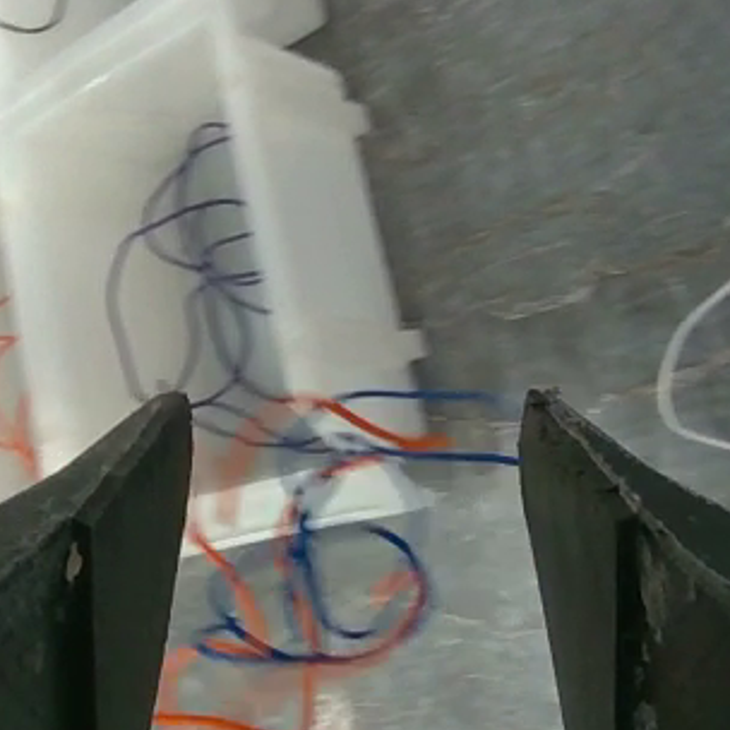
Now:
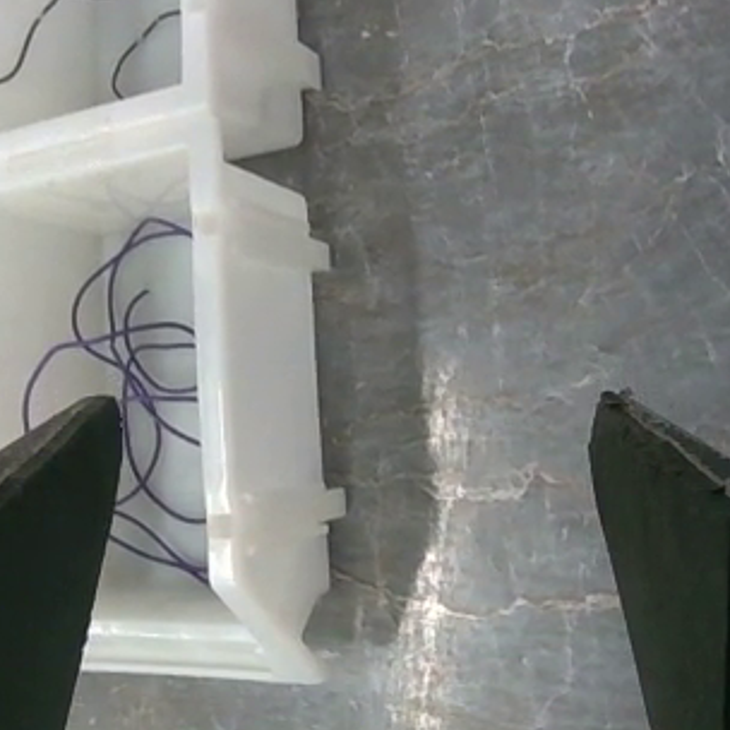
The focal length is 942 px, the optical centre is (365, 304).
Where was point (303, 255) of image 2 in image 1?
[343, 122]
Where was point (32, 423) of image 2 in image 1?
[125, 331]
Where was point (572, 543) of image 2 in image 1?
[649, 327]
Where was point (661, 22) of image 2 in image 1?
out of view
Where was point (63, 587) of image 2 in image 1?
on the gripper
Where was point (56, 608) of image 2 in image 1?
on the gripper
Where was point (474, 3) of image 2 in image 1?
out of view
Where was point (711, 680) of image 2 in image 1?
on the gripper
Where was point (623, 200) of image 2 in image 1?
out of view
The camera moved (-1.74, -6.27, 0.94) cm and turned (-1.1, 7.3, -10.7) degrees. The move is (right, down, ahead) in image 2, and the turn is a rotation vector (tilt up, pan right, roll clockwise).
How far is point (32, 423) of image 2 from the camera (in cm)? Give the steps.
Same point in image 1: (125, 331)
Lens distortion: small
With the camera's turn undone = (125, 331) rotated by (1.1, -7.3, 10.7) degrees = (-6, 255)
Disparity in y = 255 - 423 = -168 px
Pixels from centre = 255 - 304 = -49 px
Depth = (focal length * move down - pixels from centre * move ahead) / disparity = (942 * (-6.27) - (-49) * 0.94) / (-168) = (-5906.34 - (-46.06)) / (-168) = -5860.28 / (-168) = 34.9 cm
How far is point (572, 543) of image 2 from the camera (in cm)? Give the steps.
Same point in image 1: (649, 327)
Lens distortion: small
With the camera's turn undone = (649, 327) rotated by (1.1, -7.3, 10.7) degrees = (516, 348)
Disparity in y = 348 - 543 = -195 px
Pixels from centre = 348 - 304 = 44 px
Depth = (focal length * move down - pixels from centre * move ahead) / disparity = (942 * (-6.27) - 44 * 0.94) / (-195) = (-5906.34 - 41.36) / (-195) = -5947.7 / (-195) = 30.5 cm
